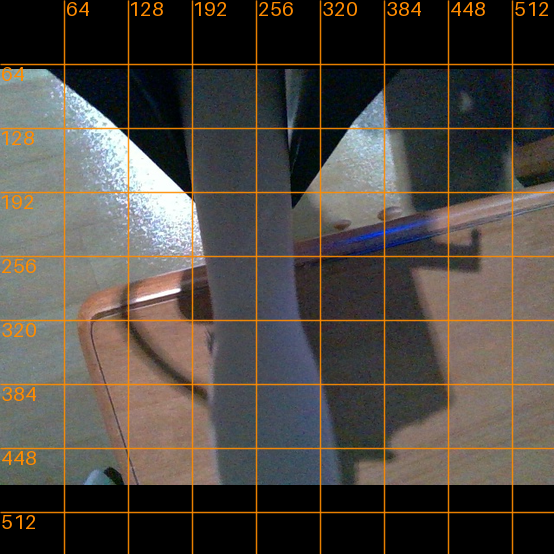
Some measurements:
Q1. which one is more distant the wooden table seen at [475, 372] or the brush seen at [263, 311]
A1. The wooden table.

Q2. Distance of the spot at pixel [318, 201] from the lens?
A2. 66.5 centimetres.

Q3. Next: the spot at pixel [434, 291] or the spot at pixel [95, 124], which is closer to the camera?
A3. The spot at pixel [434, 291].

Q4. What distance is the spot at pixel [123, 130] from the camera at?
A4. 6.9 centimetres.

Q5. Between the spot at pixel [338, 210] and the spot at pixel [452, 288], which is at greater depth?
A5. The spot at pixel [338, 210].

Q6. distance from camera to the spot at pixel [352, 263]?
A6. 14.9 centimetres.

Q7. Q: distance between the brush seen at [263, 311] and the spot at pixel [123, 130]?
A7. 4.9 centimetres.

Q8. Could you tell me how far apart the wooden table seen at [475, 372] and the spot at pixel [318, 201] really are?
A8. 53.2 centimetres.

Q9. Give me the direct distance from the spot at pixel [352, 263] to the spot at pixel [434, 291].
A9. 4.3 centimetres.

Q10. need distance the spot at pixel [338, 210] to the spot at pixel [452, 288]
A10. 53.0 centimetres.

